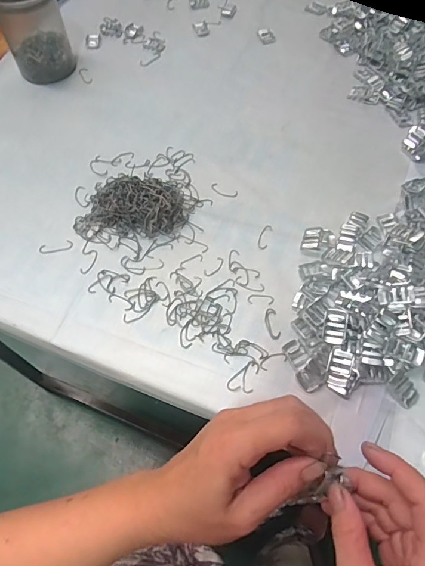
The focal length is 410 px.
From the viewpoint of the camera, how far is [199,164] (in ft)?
2.013

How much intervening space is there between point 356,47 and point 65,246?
614 mm

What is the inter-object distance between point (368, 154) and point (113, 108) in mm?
418

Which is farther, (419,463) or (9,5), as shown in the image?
(9,5)

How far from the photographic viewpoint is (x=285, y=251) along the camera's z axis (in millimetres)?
534

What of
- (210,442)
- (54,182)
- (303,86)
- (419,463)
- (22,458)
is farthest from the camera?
(22,458)

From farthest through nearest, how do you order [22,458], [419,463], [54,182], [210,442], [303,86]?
[22,458] > [303,86] > [54,182] > [419,463] > [210,442]

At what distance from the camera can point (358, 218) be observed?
0.551 m

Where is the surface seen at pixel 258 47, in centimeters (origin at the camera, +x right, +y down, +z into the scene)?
(8.4, -43.6, 75.3)

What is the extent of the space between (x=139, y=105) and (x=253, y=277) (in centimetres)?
37.4

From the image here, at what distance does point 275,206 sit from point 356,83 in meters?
0.305

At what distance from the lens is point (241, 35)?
77.1 centimetres

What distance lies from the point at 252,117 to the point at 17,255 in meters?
0.419

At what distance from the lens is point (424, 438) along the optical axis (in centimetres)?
41.8

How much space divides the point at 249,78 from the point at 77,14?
14.54 inches

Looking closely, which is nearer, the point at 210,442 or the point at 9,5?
the point at 210,442

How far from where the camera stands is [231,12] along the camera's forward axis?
808 millimetres

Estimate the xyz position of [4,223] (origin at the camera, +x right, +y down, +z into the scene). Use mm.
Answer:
(-293, -84, 576)

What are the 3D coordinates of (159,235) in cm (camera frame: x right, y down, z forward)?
(-7.2, -6.5, 54.8)

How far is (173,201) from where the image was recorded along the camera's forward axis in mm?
555

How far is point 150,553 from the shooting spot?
1.452ft

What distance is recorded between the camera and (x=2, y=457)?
1216 millimetres
